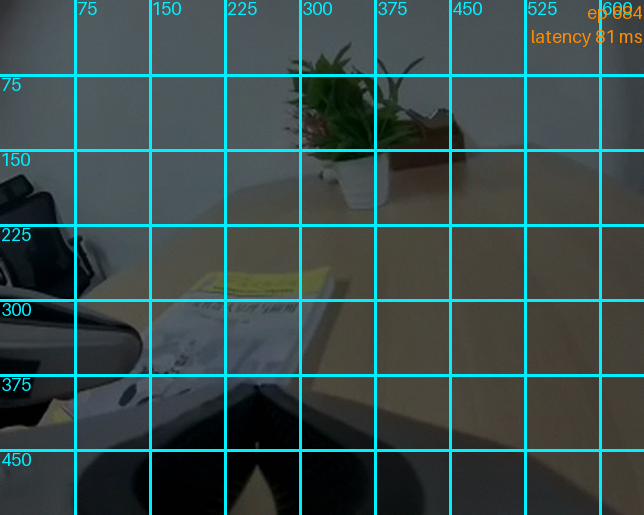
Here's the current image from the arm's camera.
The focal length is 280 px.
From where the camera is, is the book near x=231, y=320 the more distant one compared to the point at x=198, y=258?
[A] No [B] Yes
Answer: A
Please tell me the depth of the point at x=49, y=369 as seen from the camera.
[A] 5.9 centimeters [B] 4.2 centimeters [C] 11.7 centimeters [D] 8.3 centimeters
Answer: D
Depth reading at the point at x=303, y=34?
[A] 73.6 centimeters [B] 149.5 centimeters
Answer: A
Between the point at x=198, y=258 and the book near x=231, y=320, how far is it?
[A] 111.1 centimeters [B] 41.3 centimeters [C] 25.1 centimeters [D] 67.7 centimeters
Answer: C
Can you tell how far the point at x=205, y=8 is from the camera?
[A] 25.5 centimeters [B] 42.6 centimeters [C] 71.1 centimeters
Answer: C
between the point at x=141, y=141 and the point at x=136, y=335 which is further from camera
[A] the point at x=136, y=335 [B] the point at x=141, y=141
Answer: B
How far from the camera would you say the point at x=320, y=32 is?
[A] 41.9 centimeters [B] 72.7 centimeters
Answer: B
